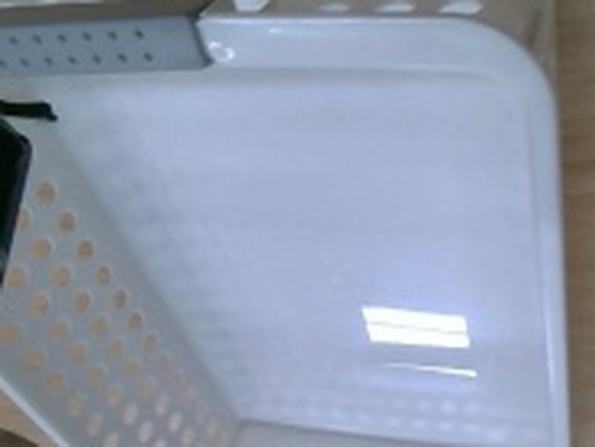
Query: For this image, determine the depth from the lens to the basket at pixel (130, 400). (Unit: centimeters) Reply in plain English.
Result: Approximately 33.6 centimeters.
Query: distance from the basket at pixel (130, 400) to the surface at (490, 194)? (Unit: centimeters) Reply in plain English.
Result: It comes to 19.4 centimeters.
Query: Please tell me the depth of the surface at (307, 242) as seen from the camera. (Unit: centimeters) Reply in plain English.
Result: Its depth is about 29.3 centimeters.
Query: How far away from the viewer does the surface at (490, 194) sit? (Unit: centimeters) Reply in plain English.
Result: 24.2 centimeters or so.
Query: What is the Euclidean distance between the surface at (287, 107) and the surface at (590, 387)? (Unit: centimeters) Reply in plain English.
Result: ~18.2 centimeters
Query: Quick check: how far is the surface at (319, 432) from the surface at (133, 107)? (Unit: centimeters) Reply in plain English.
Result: Around 21.2 centimeters.
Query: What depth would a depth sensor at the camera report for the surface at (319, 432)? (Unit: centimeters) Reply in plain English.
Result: Its depth is about 39.5 centimeters.
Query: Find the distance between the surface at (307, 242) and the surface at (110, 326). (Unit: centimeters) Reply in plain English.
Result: 9.7 centimeters or so.
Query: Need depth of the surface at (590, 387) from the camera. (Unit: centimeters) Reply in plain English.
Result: I'd estimate 29.6 centimeters.
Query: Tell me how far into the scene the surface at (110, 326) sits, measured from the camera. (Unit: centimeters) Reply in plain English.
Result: Its depth is about 32.4 centimeters.
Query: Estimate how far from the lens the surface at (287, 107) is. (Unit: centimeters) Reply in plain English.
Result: Approximately 25.0 centimeters.
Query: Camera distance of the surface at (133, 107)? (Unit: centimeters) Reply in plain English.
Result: Around 27.6 centimeters.
